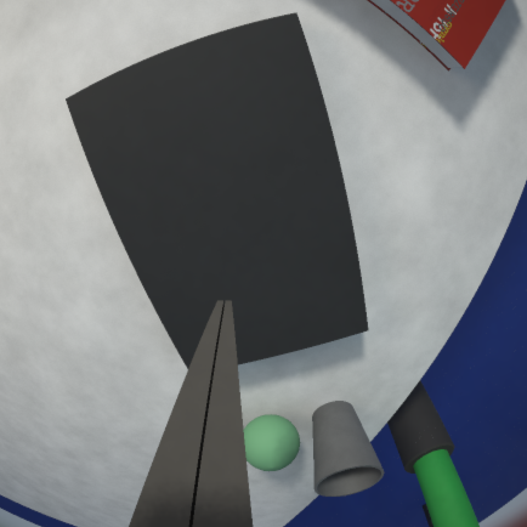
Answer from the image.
Robot, how far forward along the tool axis is the box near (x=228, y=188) from your fingertips? (Unit: centimeters)
Answer: Approx. 10.8 cm.
Would the cup remain out ahead of the end effector after it moves 2.7 cm forward?
Answer: Yes.
Where does the cup sit, left or right, with respect to the gripper?
Answer: Right.
Find: distance between gripper tips and the ball. (Unit: centimeters)
Answer: Approx. 23.8 cm.
